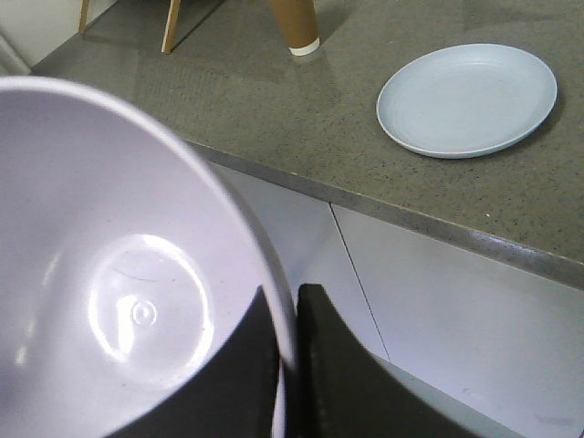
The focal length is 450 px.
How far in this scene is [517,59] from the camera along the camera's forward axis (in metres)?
0.617

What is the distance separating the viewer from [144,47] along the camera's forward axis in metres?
1.070

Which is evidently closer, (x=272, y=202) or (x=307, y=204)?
(x=307, y=204)

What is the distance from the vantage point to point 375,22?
0.833 m

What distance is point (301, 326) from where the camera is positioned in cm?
9.7

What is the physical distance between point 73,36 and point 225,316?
135.7 centimetres

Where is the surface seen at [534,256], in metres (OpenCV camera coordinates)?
(0.247, 0.053, 0.475)

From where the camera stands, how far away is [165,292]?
15.2 cm

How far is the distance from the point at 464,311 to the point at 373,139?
29.1cm

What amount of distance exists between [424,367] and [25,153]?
1012 mm

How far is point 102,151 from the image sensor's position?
0.438ft

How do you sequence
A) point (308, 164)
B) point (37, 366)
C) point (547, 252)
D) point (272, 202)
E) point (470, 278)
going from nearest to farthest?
point (37, 366) < point (547, 252) < point (470, 278) < point (308, 164) < point (272, 202)

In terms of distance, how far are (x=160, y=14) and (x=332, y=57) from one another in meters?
0.608

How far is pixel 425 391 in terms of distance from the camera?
44.56 inches

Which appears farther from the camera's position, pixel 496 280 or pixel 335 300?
pixel 335 300

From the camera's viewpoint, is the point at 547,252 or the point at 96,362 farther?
the point at 547,252

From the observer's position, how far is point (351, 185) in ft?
1.955

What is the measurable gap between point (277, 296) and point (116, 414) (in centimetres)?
8.9

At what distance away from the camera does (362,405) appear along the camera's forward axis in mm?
66

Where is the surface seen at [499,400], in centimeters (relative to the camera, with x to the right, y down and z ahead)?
(39.0, 37.6, 88.1)

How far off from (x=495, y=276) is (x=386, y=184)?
0.566 ft

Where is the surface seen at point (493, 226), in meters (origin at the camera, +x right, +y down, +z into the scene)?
(0.214, 0.023, 0.496)

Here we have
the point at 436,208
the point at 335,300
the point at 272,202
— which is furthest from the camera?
the point at 335,300
